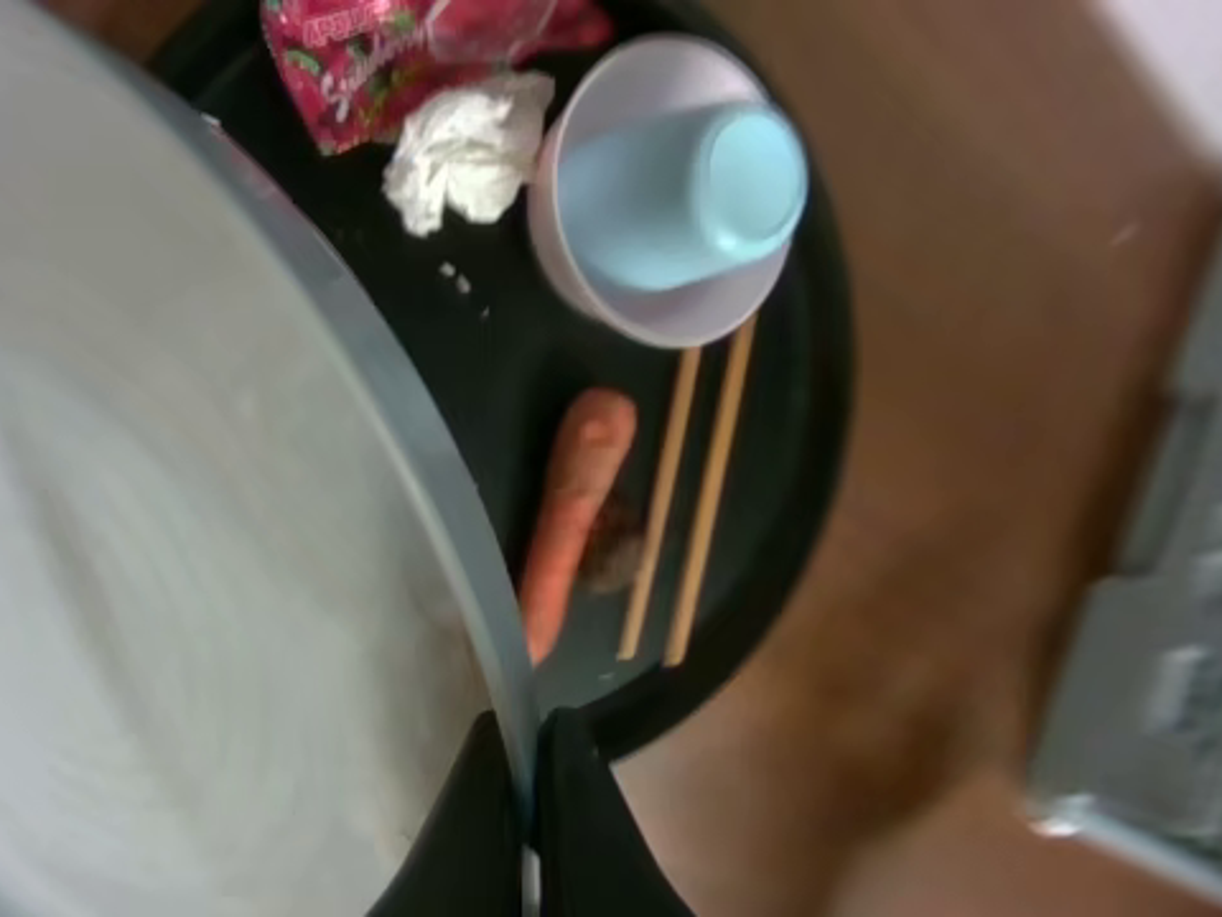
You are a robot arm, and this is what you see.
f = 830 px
Input: I'm wondering whether the white tissue is less wide than 0.04 metres.
[a] No
[b] Yes
Output: a
Input: distance camera the round black tray
[a] 0.734 metres
[b] 0.361 metres
Output: b
Input: how far between the round black tray at (505, 352) and the white tissue at (472, 136)
[a] 0.090 metres
[b] 0.058 metres
Output: a
